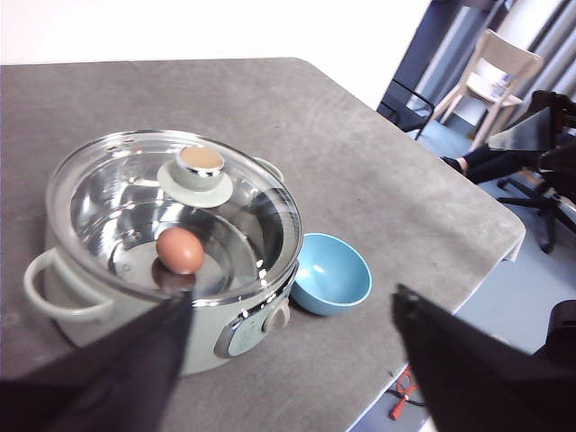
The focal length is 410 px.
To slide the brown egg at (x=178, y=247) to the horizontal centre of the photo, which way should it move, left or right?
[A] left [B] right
B
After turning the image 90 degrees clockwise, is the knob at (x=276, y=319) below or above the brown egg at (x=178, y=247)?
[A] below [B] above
A
